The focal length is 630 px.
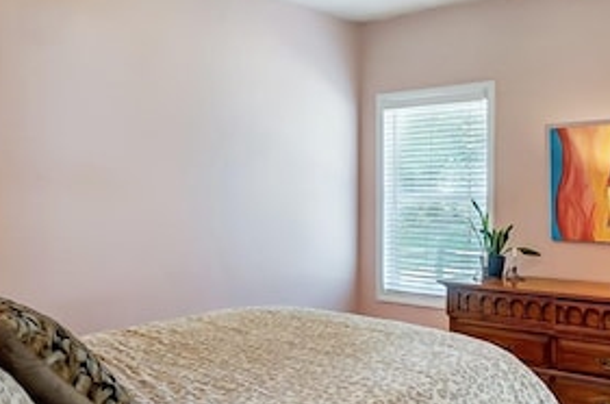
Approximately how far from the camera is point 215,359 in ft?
7.41

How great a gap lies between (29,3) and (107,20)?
0.41 m

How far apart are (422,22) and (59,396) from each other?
395cm

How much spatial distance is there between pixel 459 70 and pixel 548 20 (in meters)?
0.70

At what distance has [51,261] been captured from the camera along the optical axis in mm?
3269

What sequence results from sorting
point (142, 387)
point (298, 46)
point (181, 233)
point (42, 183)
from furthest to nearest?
point (298, 46) → point (181, 233) → point (42, 183) → point (142, 387)

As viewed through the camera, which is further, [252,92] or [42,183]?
[252,92]

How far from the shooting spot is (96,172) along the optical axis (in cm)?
344

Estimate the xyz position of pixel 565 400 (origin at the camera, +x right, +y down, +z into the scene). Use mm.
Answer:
(1402, 1063, 3306)

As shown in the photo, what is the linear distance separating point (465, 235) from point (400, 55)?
1461mm

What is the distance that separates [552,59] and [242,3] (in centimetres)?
205

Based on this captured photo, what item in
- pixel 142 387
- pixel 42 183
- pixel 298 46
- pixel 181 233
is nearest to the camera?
pixel 142 387

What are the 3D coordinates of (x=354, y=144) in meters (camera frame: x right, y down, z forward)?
(0.41, -0.46, 4.99)

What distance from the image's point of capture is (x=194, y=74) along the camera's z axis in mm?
3875

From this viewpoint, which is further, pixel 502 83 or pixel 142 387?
pixel 502 83

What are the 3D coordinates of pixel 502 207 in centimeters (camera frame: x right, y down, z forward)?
(137, 4, 426)

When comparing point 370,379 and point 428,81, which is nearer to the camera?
point 370,379

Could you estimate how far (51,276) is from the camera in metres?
3.27

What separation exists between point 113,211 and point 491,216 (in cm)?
246

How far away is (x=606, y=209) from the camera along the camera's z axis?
3.72 metres

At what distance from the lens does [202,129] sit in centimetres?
392

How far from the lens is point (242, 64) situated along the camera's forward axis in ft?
13.6

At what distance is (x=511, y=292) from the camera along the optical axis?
3.48 metres
